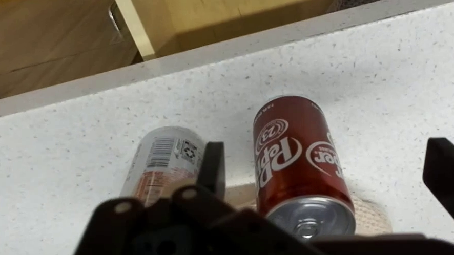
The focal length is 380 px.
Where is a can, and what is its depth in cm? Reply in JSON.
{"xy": [305, 204], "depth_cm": 20.1}
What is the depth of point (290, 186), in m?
0.206
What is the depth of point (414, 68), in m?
0.270
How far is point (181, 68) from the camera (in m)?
0.265
